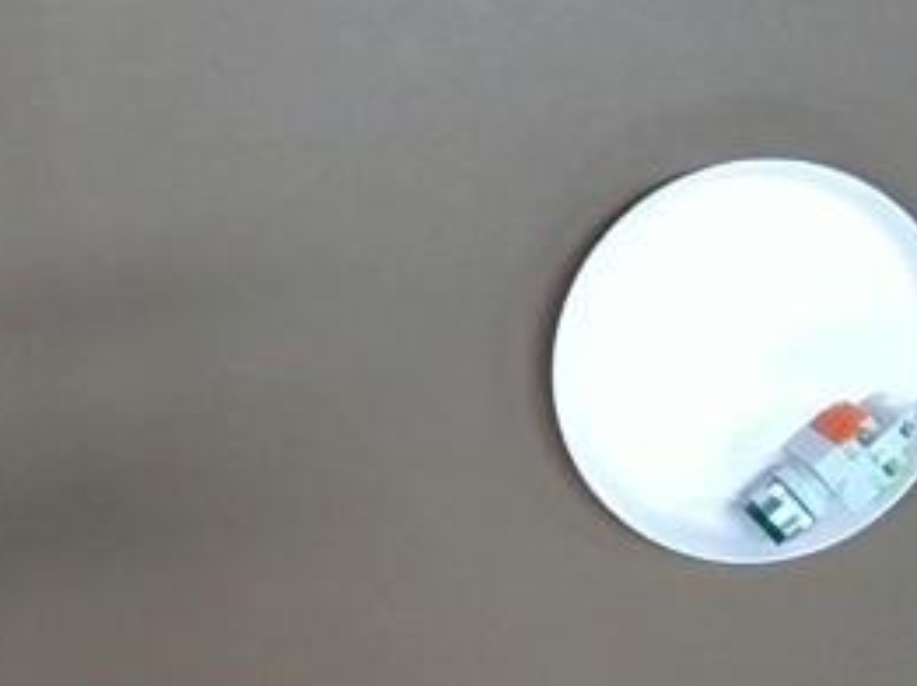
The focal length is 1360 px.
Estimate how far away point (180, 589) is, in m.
0.64
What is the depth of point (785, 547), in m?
0.62
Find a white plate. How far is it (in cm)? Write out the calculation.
Pixel: (764, 292)
Endpoints: (759, 162), (759, 561)
Size in pixels = 561 - 162 = 399 px
Real size ~ 18.2 cm
Depth = focal length * real size / size in pixels = 1360 * 18.2 / 399 = 62.0 cm
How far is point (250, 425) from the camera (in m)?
0.63
